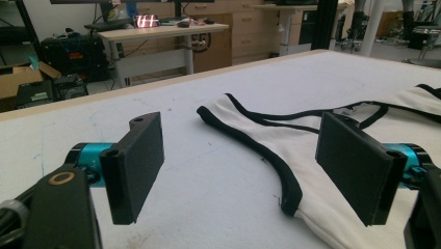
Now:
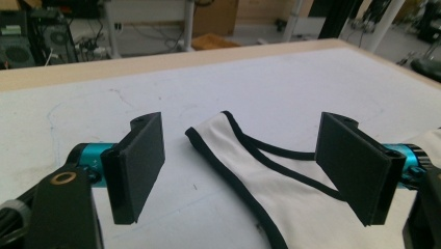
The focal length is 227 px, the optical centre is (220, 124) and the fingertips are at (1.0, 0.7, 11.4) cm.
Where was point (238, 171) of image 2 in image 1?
[242, 128]
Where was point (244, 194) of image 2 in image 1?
[249, 142]
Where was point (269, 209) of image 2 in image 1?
[271, 147]
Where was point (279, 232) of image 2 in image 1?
[280, 158]
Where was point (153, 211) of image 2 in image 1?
[179, 159]
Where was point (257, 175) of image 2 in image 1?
[258, 129]
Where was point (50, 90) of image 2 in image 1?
[88, 106]
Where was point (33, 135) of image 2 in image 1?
[82, 129]
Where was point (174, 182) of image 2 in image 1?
[192, 142]
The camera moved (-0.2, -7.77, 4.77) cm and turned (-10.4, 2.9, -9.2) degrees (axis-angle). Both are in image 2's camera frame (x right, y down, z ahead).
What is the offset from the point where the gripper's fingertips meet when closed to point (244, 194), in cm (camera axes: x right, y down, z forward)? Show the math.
Same point in image 1: (249, 142)
Lens distortion: small
Corrected for the turn = (249, 142) rotated by (10.4, -2.9, 9.2) degrees = (237, 104)
Parallax in y = 104 - 194 = -90 px
Pixels from centre = 104 - 124 = -20 px
Depth = (focal length × move down - pixels from centre × move ahead) / parallax = (227 × (-7.77) - (-20) × 4.77) / (-90) = (-1763.79 - (-95.4)) / (-90) = -1668.39 / (-90) = 18.5 cm
Right of the camera = (x - centre x) × depth / focal length = (244 - 220) × 18.5 / 227 = 2.0 cm
Down from the camera = (y - centre y) × depth / focal length = (194 - 124) × 18.5 / 227 = 5.7 cm
From the fingertips = (right, down, depth) - fingertips = (2.0, 5.7, 18.5) - (1.0, 0.7, 11.4) = (1.0, 5.0, 7.1) cm
Between the fingers? no
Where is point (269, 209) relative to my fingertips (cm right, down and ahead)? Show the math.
Same point in image 1: (271, 147)
Lens distortion: small
Corrected for the turn = (271, 147) rotated by (10.4, -2.9, 9.2) degrees = (258, 113)
Parallax in y = 113 - 209 = -96 px
Pixels from centre = 113 - 124 = -11 px
Depth = (focal length × move down - pixels from centre × move ahead) / parallax = (227 × (-7.77) - (-11) × 4.77) / (-96) = (-1763.79 - (-52.47)) / (-96) = -1711.32 / (-96) = 17.8 cm
Right of the camera = (x - centre x) × depth / focal length = (269 - 220) × 17.8 / 227 = 3.8 cm
Down from the camera = (y - centre y) × depth / focal length = (209 - 124) × 17.8 / 227 = 6.7 cm
From the fingertips = (right, down, depth) - fingertips = (3.8, 6.7, 17.8) - (1.0, 0.7, 11.4) = (2.8, 6.0, 6.4) cm
Between the fingers? no
